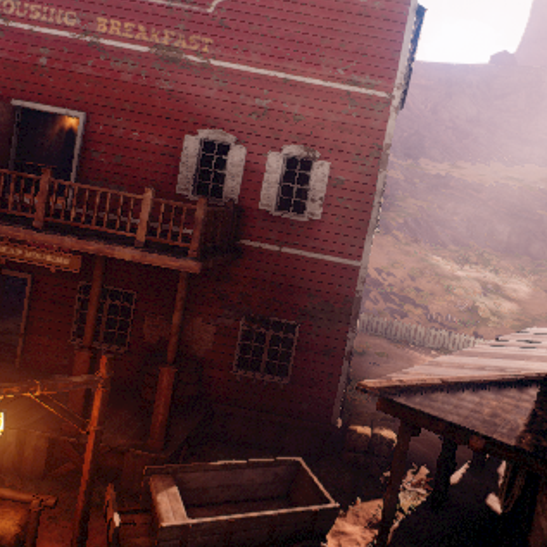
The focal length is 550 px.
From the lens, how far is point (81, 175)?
14057 mm

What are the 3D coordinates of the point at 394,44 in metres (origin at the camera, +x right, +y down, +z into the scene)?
(2.82, -5.33, 12.32)

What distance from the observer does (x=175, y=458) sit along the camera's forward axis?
1198cm

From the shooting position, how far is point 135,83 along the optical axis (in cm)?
1357

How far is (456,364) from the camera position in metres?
9.55

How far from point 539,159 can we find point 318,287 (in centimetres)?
5752

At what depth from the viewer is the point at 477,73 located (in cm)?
6828

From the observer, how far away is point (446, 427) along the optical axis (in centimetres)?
735

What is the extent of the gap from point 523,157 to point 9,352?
5978 centimetres

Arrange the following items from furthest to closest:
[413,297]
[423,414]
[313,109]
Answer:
[413,297] > [313,109] > [423,414]

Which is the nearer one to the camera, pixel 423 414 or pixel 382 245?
pixel 423 414

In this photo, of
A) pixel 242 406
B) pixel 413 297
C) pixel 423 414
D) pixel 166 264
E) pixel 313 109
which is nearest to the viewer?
pixel 423 414

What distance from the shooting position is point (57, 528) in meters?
10.4

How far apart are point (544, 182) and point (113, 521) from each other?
55812mm

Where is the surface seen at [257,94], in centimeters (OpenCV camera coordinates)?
(-29, -422, 1305)

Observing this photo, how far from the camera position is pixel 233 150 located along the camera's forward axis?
1324 centimetres

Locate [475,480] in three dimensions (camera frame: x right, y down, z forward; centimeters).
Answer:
(439, 447, 1152)

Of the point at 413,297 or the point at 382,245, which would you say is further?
the point at 382,245

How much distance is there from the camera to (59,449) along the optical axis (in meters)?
11.9

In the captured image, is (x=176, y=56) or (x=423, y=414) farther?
(x=176, y=56)

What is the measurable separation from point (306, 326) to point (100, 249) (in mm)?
5080

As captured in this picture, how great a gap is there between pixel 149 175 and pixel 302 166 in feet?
16.6

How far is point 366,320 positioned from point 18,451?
19.4 meters
